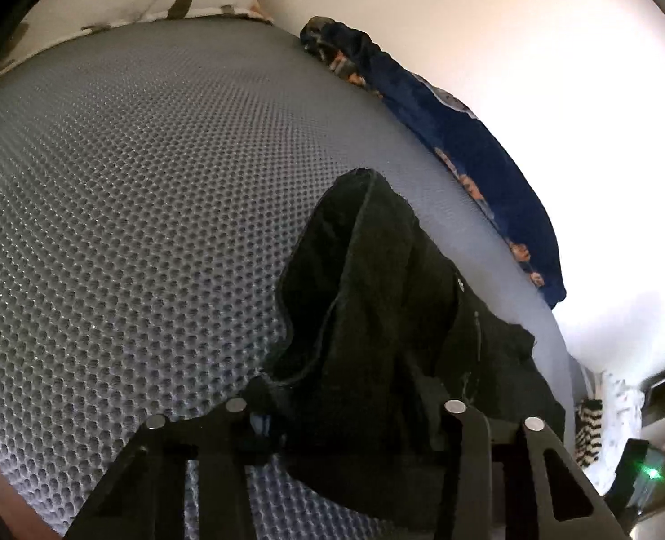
1. Estimate how far from the lens the surface at (x=276, y=492) is. Roughly is fine.
8 centimetres.
2. Estimate how far from the lens the surface at (x=273, y=406) is. Roughly is fine.
8 centimetres.
3. Estimate how far from the lens the surface at (x=447, y=237) is. Roughly is fine.
29 centimetres.
4. Estimate how far from the lens the surface at (x=259, y=206) is. Roughly is fine.
15 centimetres.
